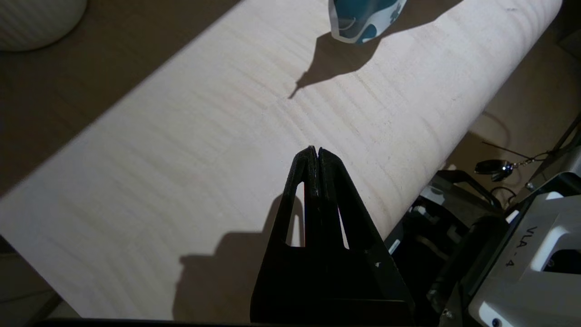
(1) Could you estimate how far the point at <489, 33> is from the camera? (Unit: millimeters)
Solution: Somewhere near 261 mm.
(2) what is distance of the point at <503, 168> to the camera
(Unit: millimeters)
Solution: Looks like 527 mm.
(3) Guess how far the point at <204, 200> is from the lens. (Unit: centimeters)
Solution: Looks like 19.9 cm.
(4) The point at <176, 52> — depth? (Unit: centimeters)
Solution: Its depth is about 22.1 cm.
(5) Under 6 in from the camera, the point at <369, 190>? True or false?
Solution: false
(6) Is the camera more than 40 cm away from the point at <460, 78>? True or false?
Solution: false
